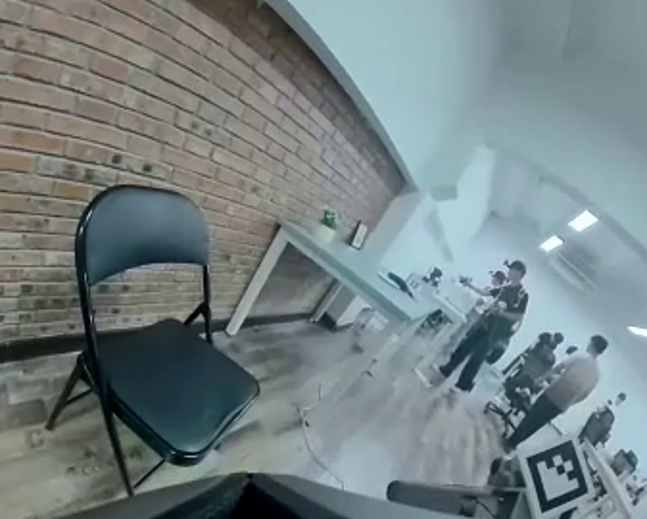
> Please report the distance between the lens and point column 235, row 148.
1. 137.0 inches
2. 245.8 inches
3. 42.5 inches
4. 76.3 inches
3
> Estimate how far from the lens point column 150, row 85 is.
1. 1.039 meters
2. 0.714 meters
2
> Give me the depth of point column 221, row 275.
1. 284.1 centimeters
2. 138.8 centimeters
2
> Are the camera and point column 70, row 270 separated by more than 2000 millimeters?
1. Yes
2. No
2
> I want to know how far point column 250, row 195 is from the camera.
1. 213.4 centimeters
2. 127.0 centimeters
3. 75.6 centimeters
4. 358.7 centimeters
2
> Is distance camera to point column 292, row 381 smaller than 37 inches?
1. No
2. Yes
1
